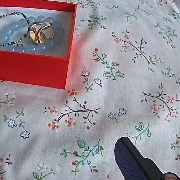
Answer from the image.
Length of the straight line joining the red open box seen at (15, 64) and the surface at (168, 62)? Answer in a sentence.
From the red open box seen at (15, 64) to the surface at (168, 62) it is 218mm.
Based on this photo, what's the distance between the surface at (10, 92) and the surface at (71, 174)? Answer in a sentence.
As the crow flies, the surface at (10, 92) to the surface at (71, 174) is 113mm.
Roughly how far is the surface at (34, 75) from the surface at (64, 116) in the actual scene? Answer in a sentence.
The 3D distance between the surface at (34, 75) and the surface at (64, 116) comes to 55mm.
